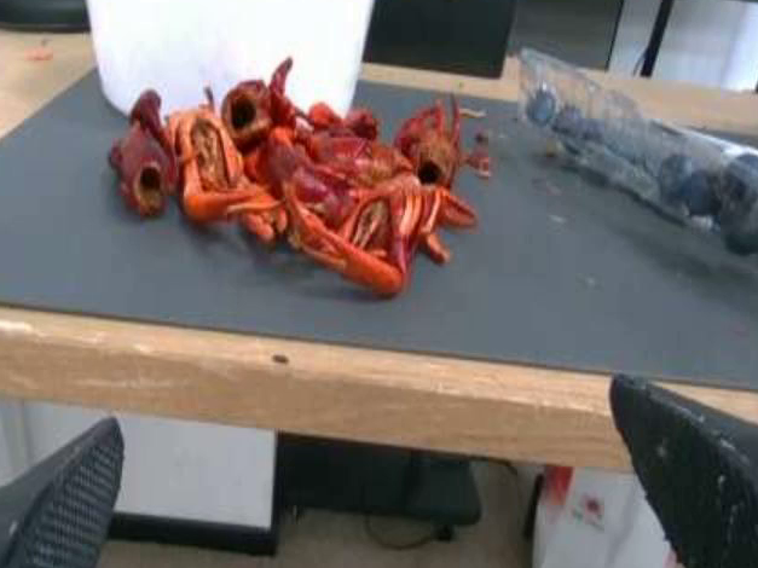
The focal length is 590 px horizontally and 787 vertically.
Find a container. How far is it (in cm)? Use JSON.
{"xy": [195, 7], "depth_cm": 34.7}
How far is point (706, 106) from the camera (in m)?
0.666
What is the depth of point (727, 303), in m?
0.294
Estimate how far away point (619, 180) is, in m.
0.389
